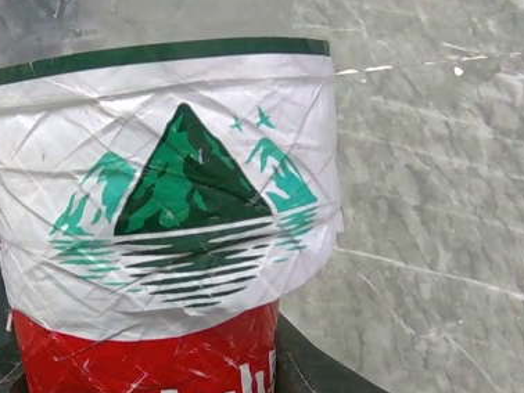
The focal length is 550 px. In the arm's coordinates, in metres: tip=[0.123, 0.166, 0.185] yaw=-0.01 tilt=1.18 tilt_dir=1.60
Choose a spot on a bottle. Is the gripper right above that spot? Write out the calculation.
Bottle: pixel (164, 264)
Spot straight below the gripper: (168, 315)
Offset right in the image ≈ 0.010 m
Offset up in the image ≈ -0.007 m, ignoring height (the point only appears above the landing spot because of the viewpoint)
Image right, in the arm's axes = (cos(yaw), sin(yaw)) = (cos(-0.01), sin(-0.01)) = (1.000, -0.010)
Image up, in the arm's axes = (-sin(yaw), cos(yaw)) = (0.010, 1.000)
Move = offset right × image right + offset up × image up = 0.010 × (1.000, -0.010) + (-0.007) × (0.010, 1.000) = (0.010, -0.007) m
Target = tip + move = (0.123, 0.166) + (0.010, -0.007) = (0.133, 0.159) m
Length of the move = √(0.010² + (-0.007)²) = 0.012 m
Lined up (within 0.02 m)? 0.012 < 0.02, so yes
